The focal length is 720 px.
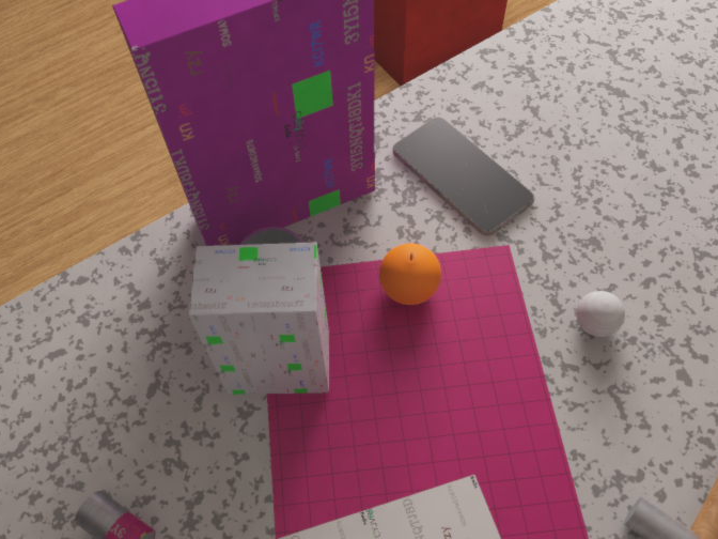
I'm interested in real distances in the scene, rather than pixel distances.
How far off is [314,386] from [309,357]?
67 millimetres

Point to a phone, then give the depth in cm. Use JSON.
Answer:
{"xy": [464, 175], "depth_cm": 79.0}

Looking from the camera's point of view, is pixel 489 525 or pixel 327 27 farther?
pixel 489 525

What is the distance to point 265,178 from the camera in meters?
0.690

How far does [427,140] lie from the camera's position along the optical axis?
816 millimetres

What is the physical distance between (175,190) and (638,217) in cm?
141.0

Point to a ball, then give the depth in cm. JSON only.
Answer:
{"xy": [601, 313], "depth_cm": 66.8}

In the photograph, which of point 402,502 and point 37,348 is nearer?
point 402,502

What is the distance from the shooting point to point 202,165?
2.086ft

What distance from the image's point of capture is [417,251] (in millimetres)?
688

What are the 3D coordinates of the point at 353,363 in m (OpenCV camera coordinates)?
(-0.006, 0.090, 0.690)

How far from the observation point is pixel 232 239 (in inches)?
29.35

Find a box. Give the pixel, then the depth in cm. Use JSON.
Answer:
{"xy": [259, 105], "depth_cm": 60.8}

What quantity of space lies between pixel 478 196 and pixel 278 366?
300 millimetres

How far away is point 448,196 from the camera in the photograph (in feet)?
2.549

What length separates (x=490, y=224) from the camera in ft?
2.486

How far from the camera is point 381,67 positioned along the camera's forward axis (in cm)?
213.5

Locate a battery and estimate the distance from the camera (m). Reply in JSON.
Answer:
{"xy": [110, 520], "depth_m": 0.589}

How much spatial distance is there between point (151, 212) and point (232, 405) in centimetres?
132.6

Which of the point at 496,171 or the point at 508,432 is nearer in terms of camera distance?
the point at 508,432

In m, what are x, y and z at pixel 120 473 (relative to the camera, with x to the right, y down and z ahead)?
(-0.217, 0.185, 0.641)
